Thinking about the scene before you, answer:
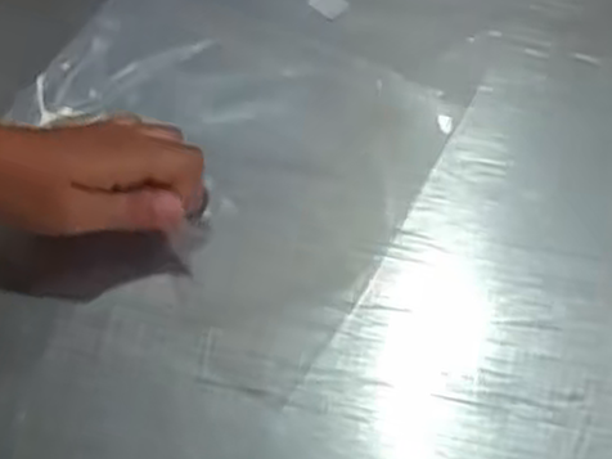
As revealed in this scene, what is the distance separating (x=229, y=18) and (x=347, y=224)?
16.7cm

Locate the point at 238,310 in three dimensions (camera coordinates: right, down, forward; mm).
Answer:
(-34, 41, 525)

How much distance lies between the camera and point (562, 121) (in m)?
0.565

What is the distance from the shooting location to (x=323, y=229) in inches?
21.44

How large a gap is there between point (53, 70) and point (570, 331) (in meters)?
0.328

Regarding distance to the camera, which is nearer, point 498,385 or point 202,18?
point 498,385

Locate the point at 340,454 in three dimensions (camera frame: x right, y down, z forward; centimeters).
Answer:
(1.6, 10.5, 48.4)

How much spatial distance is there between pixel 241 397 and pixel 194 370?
0.090 feet

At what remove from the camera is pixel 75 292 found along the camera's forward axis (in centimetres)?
54.3

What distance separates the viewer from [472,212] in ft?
1.783

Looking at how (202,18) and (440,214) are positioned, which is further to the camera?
(202,18)

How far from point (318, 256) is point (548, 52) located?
0.189 metres

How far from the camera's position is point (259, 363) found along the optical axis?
510mm

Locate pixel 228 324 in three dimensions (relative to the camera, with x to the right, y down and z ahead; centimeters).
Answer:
(-3.9, 4.8, 52.3)

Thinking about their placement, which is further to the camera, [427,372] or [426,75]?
[426,75]

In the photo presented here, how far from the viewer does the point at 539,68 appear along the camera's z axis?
1.922ft

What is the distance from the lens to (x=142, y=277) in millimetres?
541

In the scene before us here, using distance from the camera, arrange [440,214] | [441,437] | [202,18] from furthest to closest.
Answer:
[202,18] > [440,214] > [441,437]

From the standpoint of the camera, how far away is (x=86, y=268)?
0.545m

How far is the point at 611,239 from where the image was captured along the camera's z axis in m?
0.522

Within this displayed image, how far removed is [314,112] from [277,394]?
0.553 ft

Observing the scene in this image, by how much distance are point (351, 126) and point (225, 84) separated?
0.265 ft

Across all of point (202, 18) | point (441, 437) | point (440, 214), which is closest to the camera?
point (441, 437)
